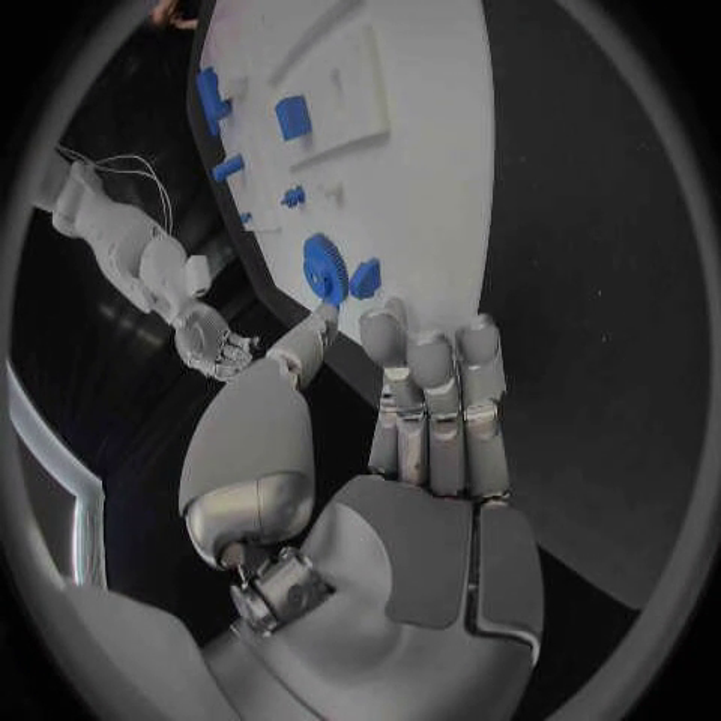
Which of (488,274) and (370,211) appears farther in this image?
(370,211)

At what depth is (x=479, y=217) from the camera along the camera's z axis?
0.263 ft

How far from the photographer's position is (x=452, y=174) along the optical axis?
77mm

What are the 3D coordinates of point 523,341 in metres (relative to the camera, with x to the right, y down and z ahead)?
(0.090, -0.008, 0.097)

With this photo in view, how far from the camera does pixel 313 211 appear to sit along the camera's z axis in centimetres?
16.6

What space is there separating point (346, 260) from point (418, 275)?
0.242ft

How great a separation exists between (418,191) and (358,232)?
0.061 metres

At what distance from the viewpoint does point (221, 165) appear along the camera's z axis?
15.9cm

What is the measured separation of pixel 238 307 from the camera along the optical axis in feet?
3.913

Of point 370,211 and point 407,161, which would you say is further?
point 370,211

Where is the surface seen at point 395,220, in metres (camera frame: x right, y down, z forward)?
(0.019, -0.069, 0.115)

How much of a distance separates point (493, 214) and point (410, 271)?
6.3cm

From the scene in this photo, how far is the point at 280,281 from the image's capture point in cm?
35.4

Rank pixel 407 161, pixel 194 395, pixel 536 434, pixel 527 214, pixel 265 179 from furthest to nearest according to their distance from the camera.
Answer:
pixel 194 395 > pixel 265 179 > pixel 536 434 > pixel 407 161 > pixel 527 214

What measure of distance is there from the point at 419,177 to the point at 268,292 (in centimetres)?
56.3

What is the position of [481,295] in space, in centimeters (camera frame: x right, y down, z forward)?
(6.6, -2.9, 10.4)

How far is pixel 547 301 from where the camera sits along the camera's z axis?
75 mm

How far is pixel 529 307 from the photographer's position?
3.32 inches

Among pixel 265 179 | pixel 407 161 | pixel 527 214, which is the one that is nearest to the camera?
pixel 527 214

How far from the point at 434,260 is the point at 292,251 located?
0.202 metres

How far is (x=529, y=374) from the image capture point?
0.338 ft

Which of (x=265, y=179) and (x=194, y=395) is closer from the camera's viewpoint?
(x=265, y=179)

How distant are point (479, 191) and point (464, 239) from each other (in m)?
0.022
